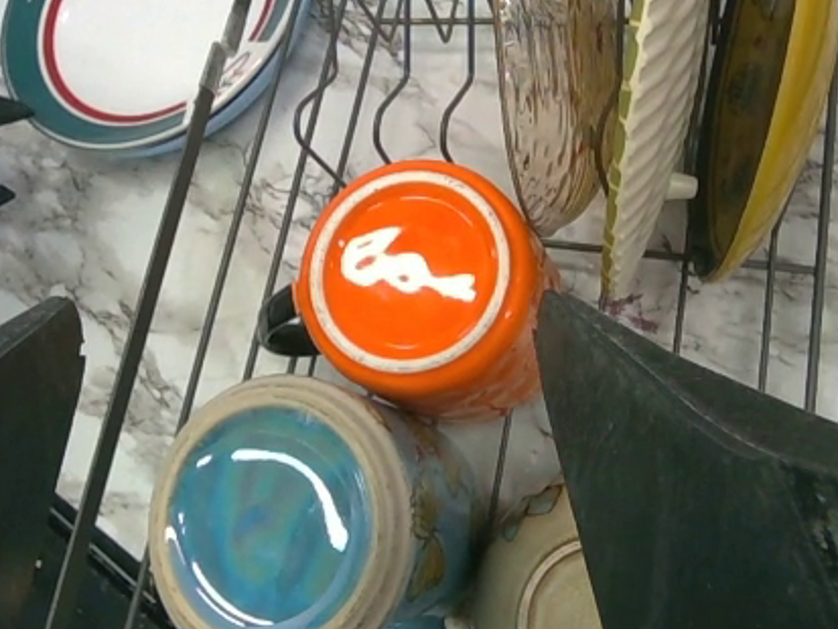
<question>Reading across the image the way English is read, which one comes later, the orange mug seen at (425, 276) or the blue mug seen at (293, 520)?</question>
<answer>The orange mug</answer>
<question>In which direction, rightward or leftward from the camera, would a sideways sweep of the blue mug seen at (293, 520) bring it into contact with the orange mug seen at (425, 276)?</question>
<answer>Rightward</answer>
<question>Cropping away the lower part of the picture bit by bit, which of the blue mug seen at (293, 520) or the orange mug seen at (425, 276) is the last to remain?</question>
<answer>The orange mug</answer>
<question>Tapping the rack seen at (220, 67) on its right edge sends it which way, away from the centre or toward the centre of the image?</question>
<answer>Away from the centre</answer>
